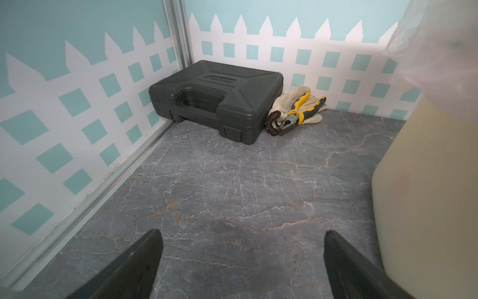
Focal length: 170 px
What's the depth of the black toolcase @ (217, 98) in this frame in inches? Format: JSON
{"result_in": 12.4}

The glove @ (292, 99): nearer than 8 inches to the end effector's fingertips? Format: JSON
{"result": false}

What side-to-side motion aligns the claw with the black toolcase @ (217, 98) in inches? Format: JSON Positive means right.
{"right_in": -1.8}

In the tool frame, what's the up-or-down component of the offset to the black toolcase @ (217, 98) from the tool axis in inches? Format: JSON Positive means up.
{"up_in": 0.8}

